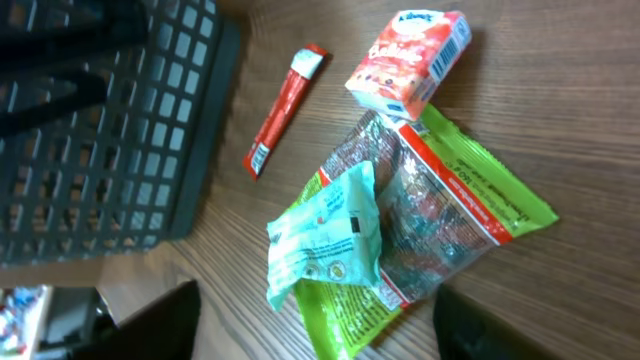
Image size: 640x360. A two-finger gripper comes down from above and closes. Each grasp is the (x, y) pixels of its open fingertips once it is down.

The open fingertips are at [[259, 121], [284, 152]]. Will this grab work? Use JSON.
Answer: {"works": true}

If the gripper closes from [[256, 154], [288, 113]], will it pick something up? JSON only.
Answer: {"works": false, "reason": "too_narrow"}

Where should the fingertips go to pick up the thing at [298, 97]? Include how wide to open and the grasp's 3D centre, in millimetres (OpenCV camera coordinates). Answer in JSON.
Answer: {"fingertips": [[259, 122], [285, 149]], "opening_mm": 61, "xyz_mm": [-48, -48, 349]}

